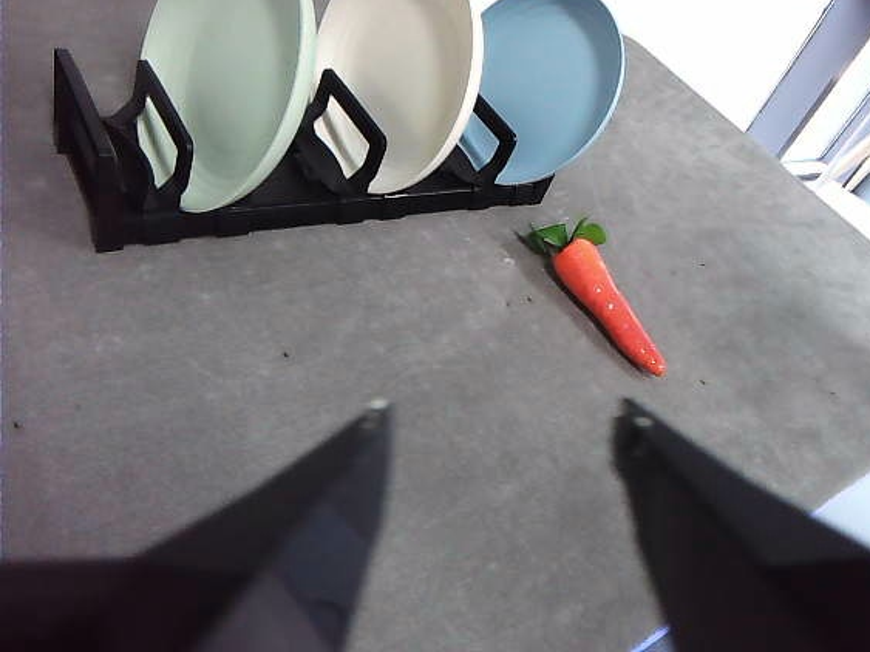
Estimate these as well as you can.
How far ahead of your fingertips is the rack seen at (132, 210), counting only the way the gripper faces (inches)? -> Projected onto the approach axis, the distance from the fingertips to the rack seen at (132, 210) comes to 13.4 in.
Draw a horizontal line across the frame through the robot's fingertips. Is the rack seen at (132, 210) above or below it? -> The rack seen at (132, 210) appears above the robot's fingertips in the frame.
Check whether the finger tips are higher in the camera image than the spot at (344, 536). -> Yes.
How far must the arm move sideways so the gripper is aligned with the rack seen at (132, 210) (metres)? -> To line the gripper up with the rack seen at (132, 210), it needs to move 0.248 m left.
